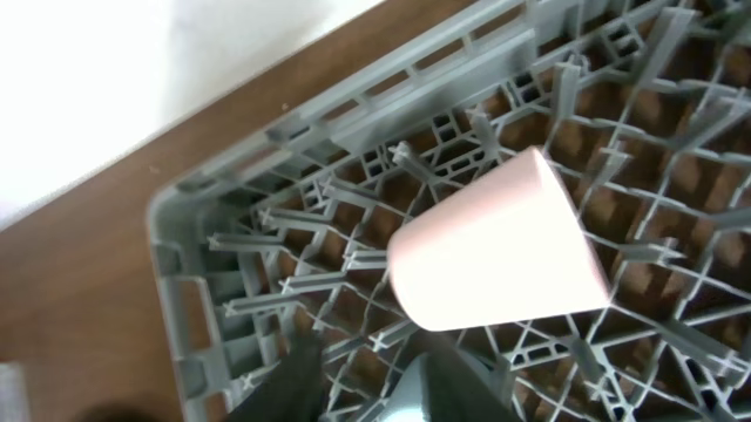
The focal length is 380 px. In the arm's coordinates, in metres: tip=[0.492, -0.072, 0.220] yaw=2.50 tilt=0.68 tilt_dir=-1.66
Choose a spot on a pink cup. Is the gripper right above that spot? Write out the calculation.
Pink cup: at (499, 247)
Spot straight below the gripper: (448, 309)
Error right in the picture ≈ 0.025 m
Error up in the picture ≈ 0.028 m
Picture right, in the arm's axes = (cos(yaw), sin(yaw)) = (cos(2.50), sin(2.50)) = (-0.801, 0.598)
Picture up, in the arm's axes = (-sin(yaw), cos(yaw)) = (-0.598, -0.801)
Move = error right × picture right + error up × picture up = 0.025 × (-0.801, 0.598) + 0.028 × (-0.598, -0.801) = (-0.037, -0.007) m
Target = tip + move = (0.492, -0.072) + (-0.037, -0.007) = (0.455, -0.079) m
Length of the move = √((-0.037)² + (-0.007)²) = 0.038 m
Lined up (within 0.02 m)? 0.038 ≥ 0.02, so no
